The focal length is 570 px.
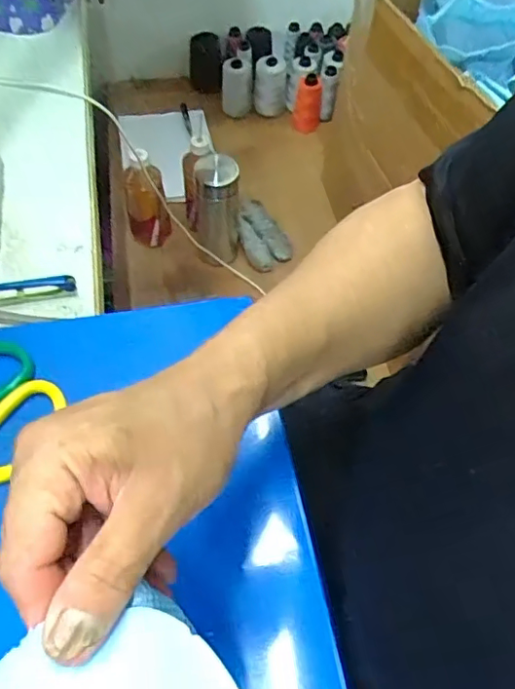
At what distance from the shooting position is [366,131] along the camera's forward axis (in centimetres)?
81.7

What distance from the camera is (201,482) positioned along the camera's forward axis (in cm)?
22.0

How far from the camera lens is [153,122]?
1166 mm

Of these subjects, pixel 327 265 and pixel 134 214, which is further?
pixel 134 214

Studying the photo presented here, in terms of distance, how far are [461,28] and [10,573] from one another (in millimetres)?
640

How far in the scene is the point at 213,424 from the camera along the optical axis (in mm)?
231

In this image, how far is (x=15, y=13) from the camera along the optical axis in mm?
659

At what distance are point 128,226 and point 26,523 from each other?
86.1cm

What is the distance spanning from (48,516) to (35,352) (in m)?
0.26

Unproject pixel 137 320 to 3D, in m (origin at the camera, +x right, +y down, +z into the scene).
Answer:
(-0.097, -0.020, 0.459)

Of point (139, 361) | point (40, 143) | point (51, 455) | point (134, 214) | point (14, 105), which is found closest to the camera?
point (51, 455)

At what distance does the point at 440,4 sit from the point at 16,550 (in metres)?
0.80

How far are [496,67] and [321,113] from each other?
637 millimetres

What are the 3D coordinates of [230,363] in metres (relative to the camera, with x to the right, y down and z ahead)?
(-0.012, 0.009, 0.254)

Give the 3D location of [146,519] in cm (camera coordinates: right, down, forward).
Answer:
(-4.0, 6.3, 20.4)

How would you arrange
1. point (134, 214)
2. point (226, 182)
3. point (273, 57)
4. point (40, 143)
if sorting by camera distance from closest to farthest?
point (40, 143)
point (226, 182)
point (134, 214)
point (273, 57)

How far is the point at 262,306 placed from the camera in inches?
11.37

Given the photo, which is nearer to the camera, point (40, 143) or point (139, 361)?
point (139, 361)

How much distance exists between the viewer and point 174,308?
46.3 cm

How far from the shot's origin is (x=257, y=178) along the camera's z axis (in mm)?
1084

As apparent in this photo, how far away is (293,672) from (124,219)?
797mm

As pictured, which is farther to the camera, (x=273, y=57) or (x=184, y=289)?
(x=273, y=57)

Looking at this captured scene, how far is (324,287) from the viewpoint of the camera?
308 millimetres
